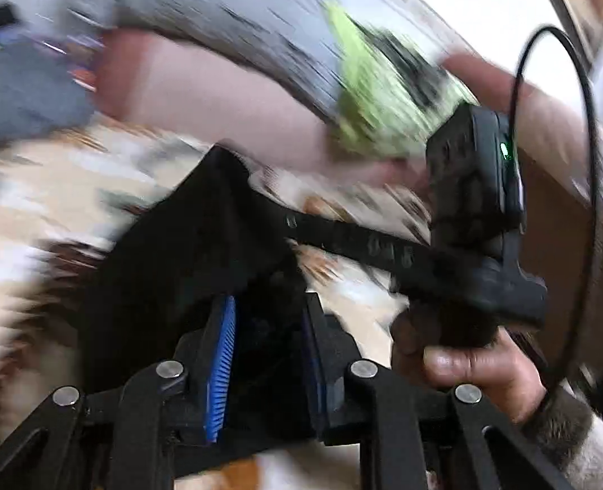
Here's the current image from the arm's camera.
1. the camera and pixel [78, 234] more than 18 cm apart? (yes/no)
yes
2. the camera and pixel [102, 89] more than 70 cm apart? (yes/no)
no
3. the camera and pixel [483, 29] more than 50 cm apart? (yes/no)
yes
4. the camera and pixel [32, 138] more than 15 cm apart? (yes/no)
yes
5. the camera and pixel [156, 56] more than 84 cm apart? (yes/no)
no
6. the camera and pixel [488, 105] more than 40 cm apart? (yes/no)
yes
